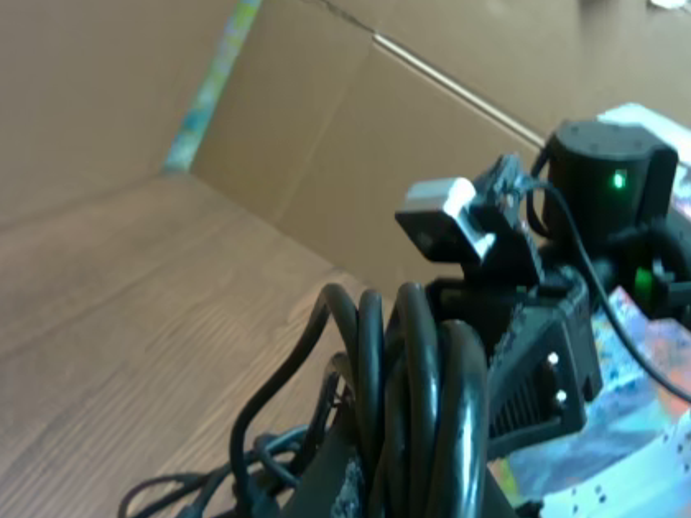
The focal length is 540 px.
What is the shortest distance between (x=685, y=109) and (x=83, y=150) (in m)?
0.971

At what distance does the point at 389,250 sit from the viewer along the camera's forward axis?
1090mm

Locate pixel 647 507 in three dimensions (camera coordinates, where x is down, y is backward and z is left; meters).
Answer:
(0.234, -0.475, -0.284)

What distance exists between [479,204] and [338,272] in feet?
2.866

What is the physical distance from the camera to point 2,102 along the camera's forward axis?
2.117 ft

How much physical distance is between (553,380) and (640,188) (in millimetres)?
135

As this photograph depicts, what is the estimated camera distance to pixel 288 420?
0.737 metres

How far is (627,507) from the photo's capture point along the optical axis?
484 millimetres

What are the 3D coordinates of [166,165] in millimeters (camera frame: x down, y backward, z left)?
(-188, -1111, 351)

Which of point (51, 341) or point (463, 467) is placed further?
point (51, 341)

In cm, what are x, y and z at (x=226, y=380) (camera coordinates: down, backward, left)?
(16.2, -74.3, 15.7)

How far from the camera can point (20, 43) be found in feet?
2.020

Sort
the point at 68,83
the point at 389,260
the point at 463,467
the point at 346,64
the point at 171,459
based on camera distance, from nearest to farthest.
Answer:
1. the point at 463,467
2. the point at 171,459
3. the point at 68,83
4. the point at 346,64
5. the point at 389,260

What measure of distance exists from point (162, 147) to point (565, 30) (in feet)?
2.480

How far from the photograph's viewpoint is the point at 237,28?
3.307 ft

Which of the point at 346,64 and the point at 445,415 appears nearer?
the point at 445,415

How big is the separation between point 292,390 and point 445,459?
28.99 inches

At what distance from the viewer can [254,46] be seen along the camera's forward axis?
1.025 meters

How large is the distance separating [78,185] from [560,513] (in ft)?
2.676

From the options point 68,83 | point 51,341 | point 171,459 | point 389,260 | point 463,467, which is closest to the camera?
point 463,467

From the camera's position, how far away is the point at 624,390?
1.068m

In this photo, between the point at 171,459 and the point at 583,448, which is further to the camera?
the point at 583,448

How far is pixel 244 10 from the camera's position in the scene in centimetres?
99.1
